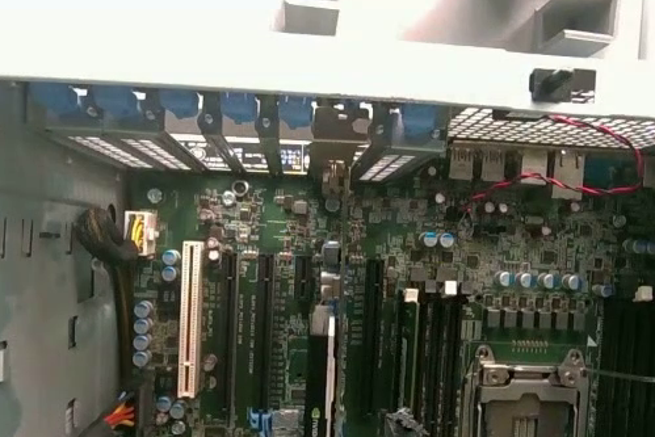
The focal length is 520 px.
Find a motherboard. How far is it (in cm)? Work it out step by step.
Location: (356, 264)
Opposite edges: (142, 371), (602, 347)
Size in the image = √((602 − 142)² + (371 − 347)²) = 461 px
True size ≈ 27.0 cm
Depth = focal length × true size ÷ size in the image = 520 × 27.0 ÷ 461 = 30.5 cm
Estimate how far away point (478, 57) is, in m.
0.146
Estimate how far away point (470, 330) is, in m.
0.302
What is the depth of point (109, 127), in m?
0.182
